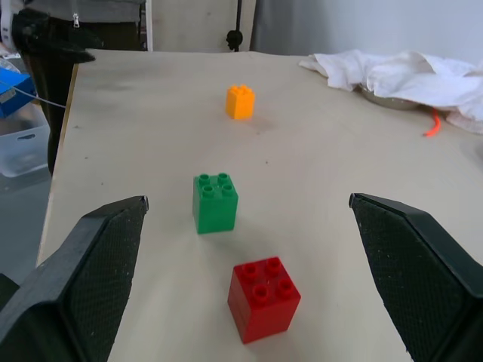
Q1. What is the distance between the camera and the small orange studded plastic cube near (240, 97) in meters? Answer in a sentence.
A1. The depth is 0.429 m.

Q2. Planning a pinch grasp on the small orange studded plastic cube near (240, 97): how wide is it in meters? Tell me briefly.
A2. Around 0.042 m, I'd say.

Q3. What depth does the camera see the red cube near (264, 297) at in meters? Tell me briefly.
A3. About 0.158 m from the camera.

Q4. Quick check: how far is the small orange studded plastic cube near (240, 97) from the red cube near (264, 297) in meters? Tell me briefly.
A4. Estimated: 0.326 m.

